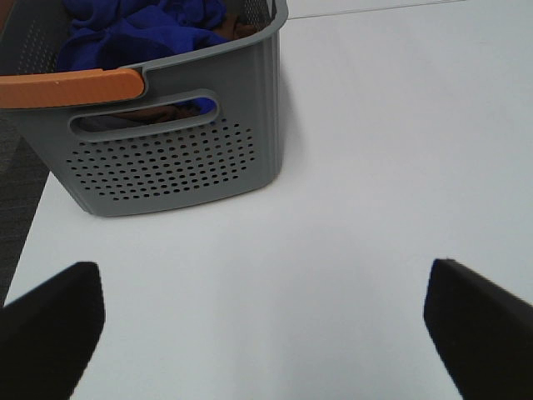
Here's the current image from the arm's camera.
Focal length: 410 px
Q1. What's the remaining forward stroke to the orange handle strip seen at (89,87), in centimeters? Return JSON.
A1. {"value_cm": 20.4}

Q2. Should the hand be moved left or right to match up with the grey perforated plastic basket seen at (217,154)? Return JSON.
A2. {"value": "left"}

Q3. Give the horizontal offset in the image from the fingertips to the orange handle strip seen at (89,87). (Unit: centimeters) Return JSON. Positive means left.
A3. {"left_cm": 12.4}

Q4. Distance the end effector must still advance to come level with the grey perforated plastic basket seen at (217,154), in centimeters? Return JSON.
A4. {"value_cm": 27.9}

